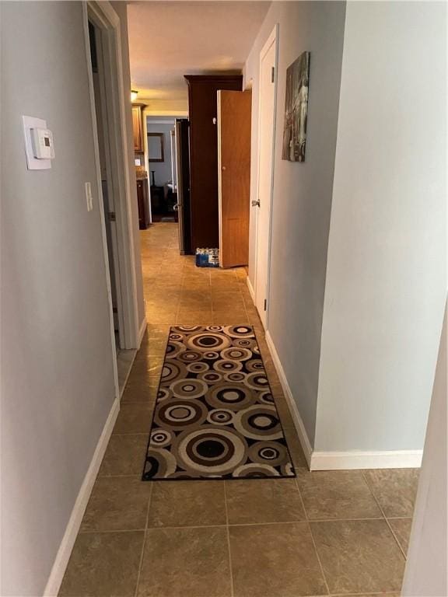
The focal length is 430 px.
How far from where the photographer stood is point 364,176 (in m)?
1.52

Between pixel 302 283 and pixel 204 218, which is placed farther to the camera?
pixel 204 218

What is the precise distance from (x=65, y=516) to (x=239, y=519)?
2.07ft

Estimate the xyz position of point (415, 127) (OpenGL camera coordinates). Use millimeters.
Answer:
(663, 591, -1472)

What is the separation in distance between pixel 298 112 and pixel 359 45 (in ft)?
2.05

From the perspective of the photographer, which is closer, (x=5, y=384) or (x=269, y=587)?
(x=5, y=384)

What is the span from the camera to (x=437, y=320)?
1698 mm

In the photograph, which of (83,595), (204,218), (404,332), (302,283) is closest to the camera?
(83,595)

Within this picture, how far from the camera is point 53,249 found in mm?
1384

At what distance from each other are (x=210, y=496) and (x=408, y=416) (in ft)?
2.98

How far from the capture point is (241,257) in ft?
17.0

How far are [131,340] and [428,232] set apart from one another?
210 cm

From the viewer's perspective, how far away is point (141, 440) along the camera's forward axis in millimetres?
2080

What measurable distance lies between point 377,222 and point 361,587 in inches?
48.4

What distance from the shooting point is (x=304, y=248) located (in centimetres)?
201

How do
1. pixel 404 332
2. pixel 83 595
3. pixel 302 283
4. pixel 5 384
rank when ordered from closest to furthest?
pixel 5 384 < pixel 83 595 < pixel 404 332 < pixel 302 283

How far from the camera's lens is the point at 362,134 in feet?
4.86

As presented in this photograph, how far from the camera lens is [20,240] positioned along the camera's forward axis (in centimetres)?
114

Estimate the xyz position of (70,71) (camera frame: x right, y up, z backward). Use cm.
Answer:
(-58, 85, -160)

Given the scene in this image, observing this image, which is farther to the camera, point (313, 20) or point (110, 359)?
point (110, 359)

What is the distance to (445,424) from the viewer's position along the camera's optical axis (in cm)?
82

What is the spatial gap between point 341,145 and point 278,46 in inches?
60.6

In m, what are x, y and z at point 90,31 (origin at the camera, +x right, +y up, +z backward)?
(-0.84, 1.69, -2.69)
